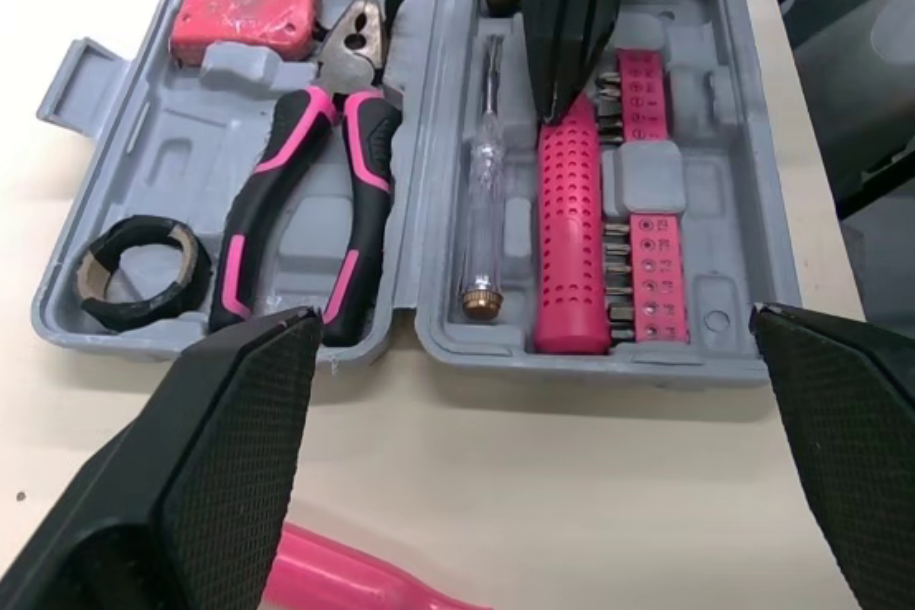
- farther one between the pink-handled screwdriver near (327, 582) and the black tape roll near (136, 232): The black tape roll.
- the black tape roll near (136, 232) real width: 0.04m.
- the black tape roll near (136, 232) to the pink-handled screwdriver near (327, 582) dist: 0.14m.
